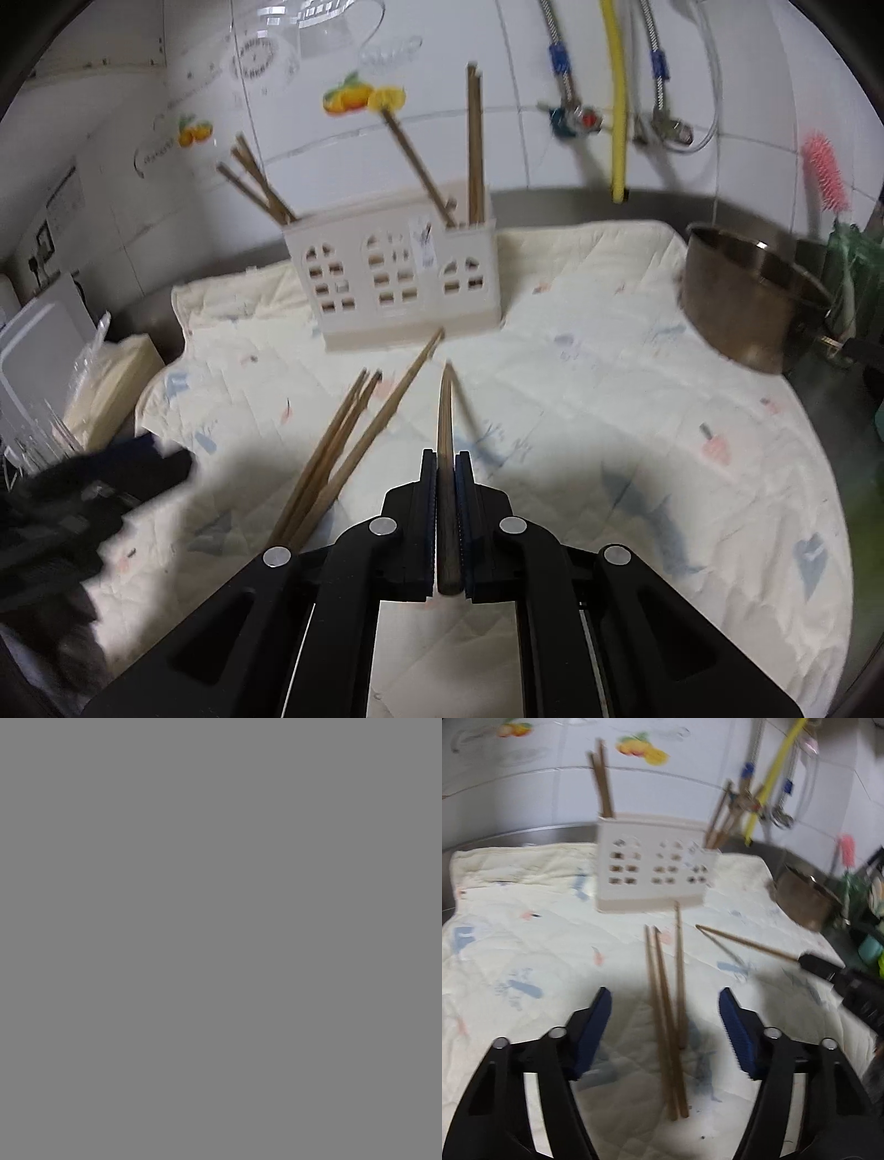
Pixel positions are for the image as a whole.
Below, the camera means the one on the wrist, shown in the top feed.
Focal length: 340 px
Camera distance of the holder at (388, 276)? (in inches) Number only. 11.7
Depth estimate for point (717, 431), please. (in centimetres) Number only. 18.6
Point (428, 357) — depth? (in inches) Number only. 12.3
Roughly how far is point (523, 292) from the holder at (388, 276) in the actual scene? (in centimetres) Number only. 17.0
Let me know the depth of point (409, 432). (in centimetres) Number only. 24.7
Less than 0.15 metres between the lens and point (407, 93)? no
